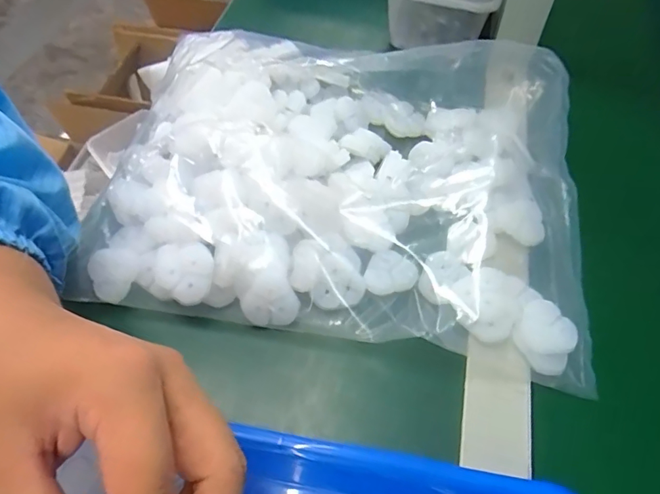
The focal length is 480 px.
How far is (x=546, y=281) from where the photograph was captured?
0.352 meters

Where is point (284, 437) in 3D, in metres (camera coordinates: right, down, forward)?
(-0.024, 0.100, 0.243)

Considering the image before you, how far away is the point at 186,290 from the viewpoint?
310mm

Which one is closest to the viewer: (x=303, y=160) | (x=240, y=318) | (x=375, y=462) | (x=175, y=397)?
(x=175, y=397)

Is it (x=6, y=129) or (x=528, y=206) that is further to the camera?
(x=528, y=206)

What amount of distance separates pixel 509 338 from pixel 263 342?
162 mm

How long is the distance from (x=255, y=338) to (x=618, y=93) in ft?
2.892

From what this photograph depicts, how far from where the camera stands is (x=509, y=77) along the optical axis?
19.26 inches

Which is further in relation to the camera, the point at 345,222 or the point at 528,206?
the point at 528,206

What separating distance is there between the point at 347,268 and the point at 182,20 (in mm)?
950

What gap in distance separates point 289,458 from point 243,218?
149 mm

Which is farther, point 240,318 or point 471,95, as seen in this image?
point 471,95

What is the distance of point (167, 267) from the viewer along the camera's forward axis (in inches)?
12.25

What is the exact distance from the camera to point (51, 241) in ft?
0.848

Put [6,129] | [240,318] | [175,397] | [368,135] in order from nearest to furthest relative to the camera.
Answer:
[175,397] → [6,129] → [240,318] → [368,135]

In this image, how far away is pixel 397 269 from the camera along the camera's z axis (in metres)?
0.333

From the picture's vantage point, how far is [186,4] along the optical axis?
1.055m

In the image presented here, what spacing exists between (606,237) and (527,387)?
670 mm

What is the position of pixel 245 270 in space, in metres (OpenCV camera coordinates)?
(-0.054, 0.016, 0.310)

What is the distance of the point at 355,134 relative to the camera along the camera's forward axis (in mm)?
398

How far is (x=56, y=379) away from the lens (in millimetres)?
162

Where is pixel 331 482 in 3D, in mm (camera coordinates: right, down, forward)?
(1, 127, 249)

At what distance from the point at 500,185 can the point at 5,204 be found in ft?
1.085
